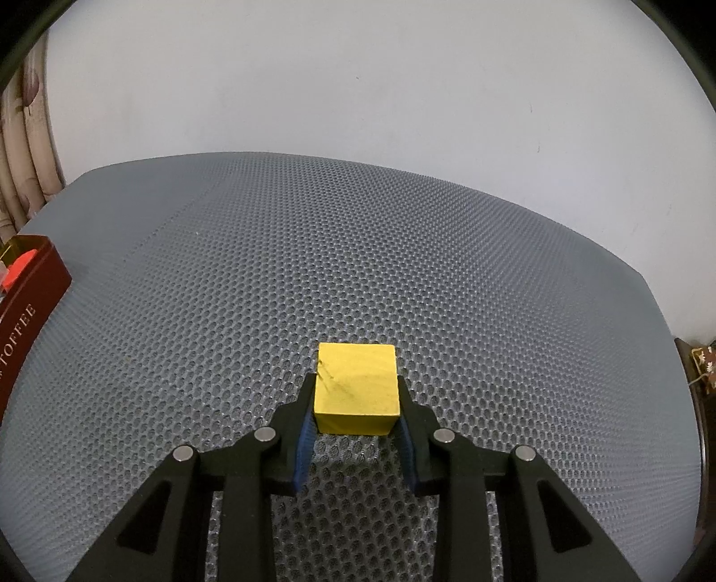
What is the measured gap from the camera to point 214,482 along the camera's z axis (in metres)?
0.057

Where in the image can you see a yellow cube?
(357, 387)

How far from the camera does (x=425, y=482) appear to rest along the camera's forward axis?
0.062 metres
